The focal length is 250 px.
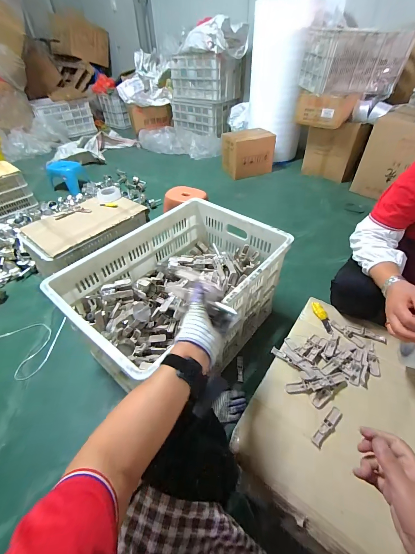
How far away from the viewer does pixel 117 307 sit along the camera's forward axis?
2.782 ft

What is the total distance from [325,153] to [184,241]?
1.568 metres

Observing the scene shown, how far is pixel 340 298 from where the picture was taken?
0.780 m

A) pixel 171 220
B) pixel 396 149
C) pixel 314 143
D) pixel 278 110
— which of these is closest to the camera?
pixel 171 220

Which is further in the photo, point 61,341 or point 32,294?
point 32,294

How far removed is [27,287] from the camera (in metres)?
1.286

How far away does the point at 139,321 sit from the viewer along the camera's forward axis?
77.8 cm

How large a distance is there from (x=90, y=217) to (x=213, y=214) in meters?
0.630

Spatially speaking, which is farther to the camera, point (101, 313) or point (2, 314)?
point (2, 314)

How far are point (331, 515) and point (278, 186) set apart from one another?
2306 mm

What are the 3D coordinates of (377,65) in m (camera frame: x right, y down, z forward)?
(1.096, -1.358, 1.614)

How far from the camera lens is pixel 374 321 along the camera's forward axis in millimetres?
731

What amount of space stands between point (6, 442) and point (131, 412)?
762 millimetres

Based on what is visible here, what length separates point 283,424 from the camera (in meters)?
0.549

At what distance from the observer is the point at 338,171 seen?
2.030 meters

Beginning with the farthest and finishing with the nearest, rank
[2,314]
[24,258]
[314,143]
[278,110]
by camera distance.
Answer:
[278,110]
[314,143]
[24,258]
[2,314]

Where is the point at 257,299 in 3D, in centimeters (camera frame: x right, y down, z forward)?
(18.0, 8.0, 89.5)

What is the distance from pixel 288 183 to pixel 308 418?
2120 mm

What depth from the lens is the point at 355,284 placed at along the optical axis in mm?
756

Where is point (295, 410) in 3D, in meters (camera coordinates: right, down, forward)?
(0.200, 0.304, 0.567)

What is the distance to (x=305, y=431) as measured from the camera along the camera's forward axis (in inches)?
21.02

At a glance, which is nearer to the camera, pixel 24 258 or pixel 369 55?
pixel 24 258

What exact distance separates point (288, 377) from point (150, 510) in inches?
15.64
